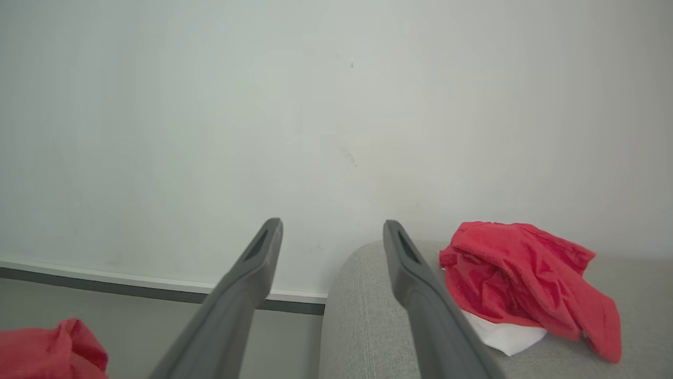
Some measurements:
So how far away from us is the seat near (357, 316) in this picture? around 315 millimeters
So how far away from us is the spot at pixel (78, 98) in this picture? around 460 millimeters
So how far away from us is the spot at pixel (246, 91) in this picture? around 455 millimeters
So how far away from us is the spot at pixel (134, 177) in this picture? around 528 millimeters
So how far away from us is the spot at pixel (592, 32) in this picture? around 401 millimeters
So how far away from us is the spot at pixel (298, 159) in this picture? around 507 millimeters
